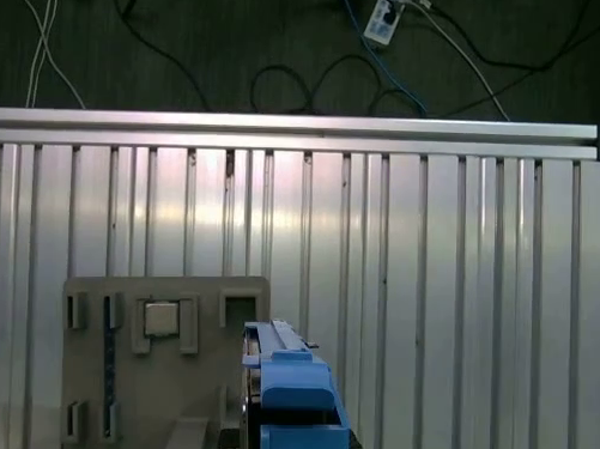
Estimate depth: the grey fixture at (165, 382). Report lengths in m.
0.476

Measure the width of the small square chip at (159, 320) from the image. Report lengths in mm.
34

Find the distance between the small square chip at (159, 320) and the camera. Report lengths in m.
0.468

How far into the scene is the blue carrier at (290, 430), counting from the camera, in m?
0.112

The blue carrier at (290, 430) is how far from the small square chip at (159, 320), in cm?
37.0

